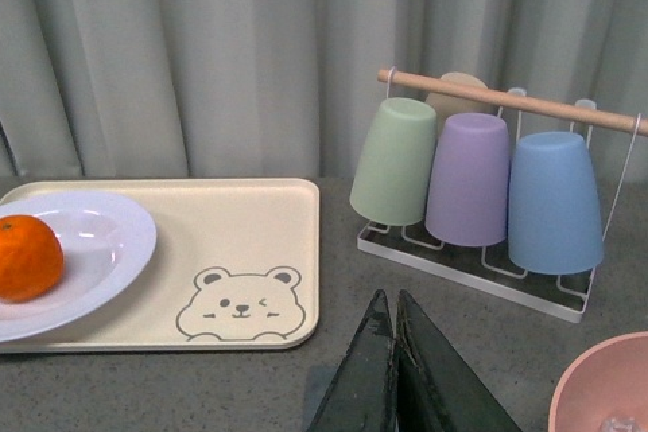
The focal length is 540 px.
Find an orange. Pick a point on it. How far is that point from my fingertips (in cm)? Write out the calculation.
Where the fingertips would meet: pixel (375, 304), depth ~ 10.0 cm
Orange: pixel (16, 252), depth ~ 47.5 cm
Ahead = object depth - fingertip depth = 47.5 - 10.0 = 37.5 cm
Right of the fingertips ~ -29.0 cm
Down from the fingertips ~ 3.8 cm
Straight-line distance = sqrt(ahead**2 + right**2 + down**2) = sqrt(37.5**2 + (-29.0)**2 + 3.8**2) = 47.6 cm
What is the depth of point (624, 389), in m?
0.349
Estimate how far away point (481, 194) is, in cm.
47.0
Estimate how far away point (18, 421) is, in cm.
39.9
